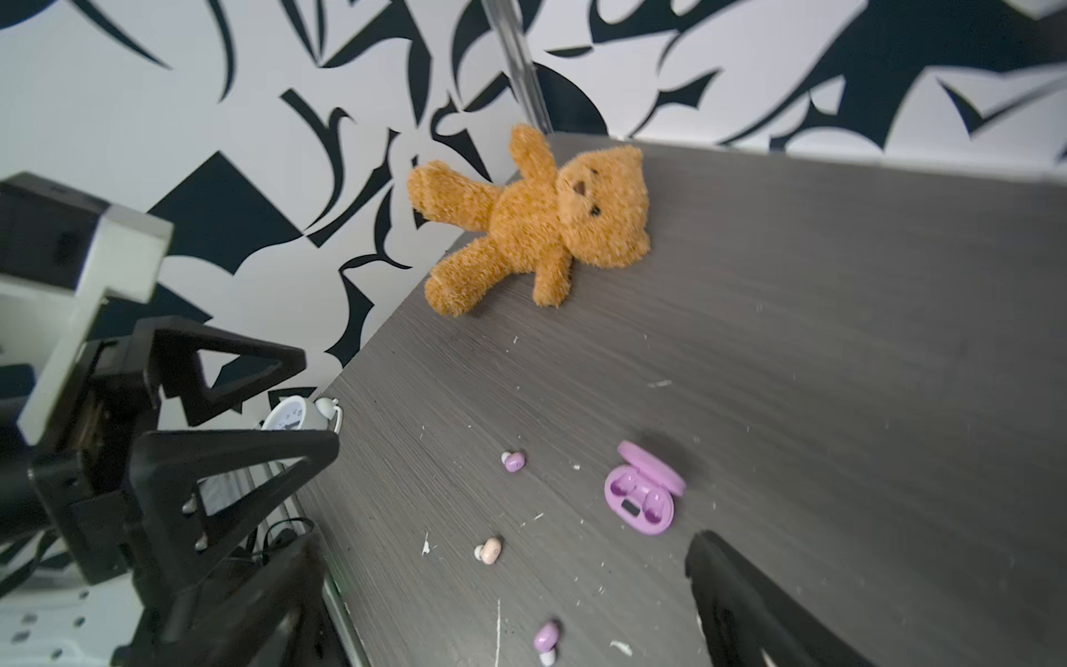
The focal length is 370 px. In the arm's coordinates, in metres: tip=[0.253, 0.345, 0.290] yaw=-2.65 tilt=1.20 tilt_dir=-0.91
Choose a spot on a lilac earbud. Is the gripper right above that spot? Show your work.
Lilac earbud: at (546, 637)
Spot straight below the gripper: (648, 629)
Gap right in the picture ≈ -0.081 m
Gap up in the picture ≈ -0.003 m
Picture right, in the arm's axes = (cos(yaw), sin(yaw)) = (cos(-2.65), sin(-2.65)) = (-0.882, -0.472)
Picture up, in the arm's axes = (-sin(yaw), cos(yaw)) = (0.472, -0.882)
Move = gap right × picture right + gap up × picture up = -0.081 × (-0.882, -0.472) + (-0.003) × (0.472, -0.882) = (0.070, 0.041) m
New position = tip + move = (0.253, 0.345) + (0.070, 0.041) = (0.323, 0.386) m
Length of the move = √(0.070² + 0.041²) = 0.081 m
Lined up (within 0.02 m)? 0.081 ≥ 0.02, so no
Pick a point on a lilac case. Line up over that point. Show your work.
Lilac case: at (639, 487)
Spot straight below the gripper: (648, 629)
Gap right in the picture ≈ 0.016 m (as if seen from straight overhead; perspective puts the point's pixel left of the landing spot)
Gap up in the picture ≈ 0.092 m
Picture right, in the arm's axes = (cos(yaw), sin(yaw)) = (cos(-2.65), sin(-2.65)) = (-0.882, -0.472)
Picture up, in the arm's axes = (-sin(yaw), cos(yaw)) = (0.472, -0.882)
Move = gap right × picture right + gap up × picture up = 0.016 × (-0.882, -0.472) + 0.092 × (0.472, -0.882) = (0.029, -0.089) m
New position = tip + move = (0.253, 0.345) + (0.029, -0.089) = (0.282, 0.256) m
Length of the move = √(0.029² + (-0.089)²) = 0.094 m
Lined up before moving (within 0.02 m)? 0.094 ≥ 0.02, so no
